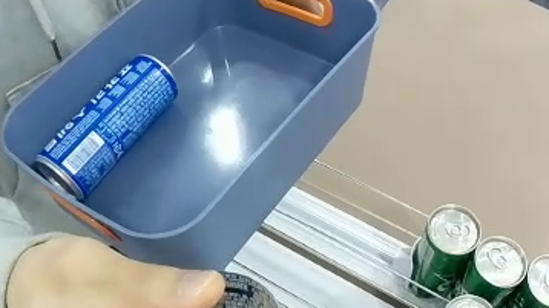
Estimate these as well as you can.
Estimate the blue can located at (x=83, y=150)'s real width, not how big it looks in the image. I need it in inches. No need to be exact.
2 in.
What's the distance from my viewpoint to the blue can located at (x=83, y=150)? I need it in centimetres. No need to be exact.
43 cm.
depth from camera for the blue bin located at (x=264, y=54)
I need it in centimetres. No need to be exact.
53 cm.
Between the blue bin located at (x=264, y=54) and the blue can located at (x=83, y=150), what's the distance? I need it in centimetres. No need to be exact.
21 cm.
